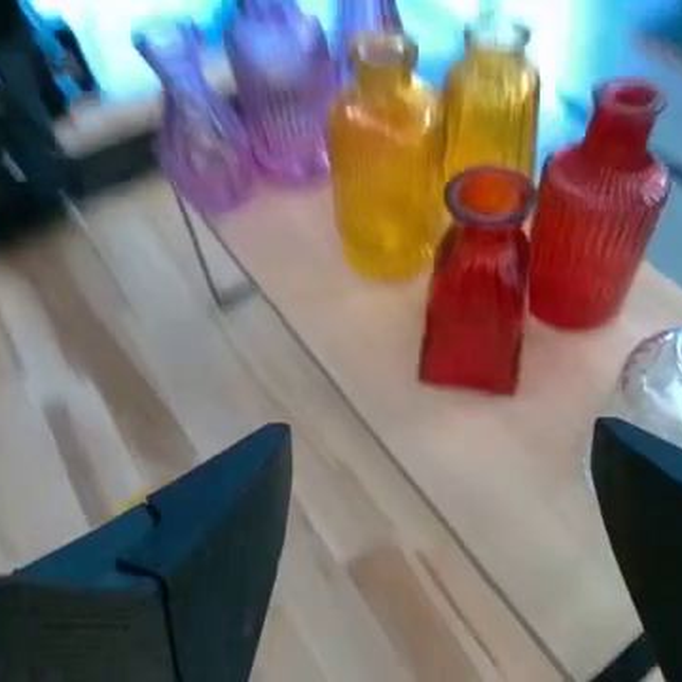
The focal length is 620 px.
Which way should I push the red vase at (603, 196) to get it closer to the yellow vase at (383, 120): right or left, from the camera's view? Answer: Left
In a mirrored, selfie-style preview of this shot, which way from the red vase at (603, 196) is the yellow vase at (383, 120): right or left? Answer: Right
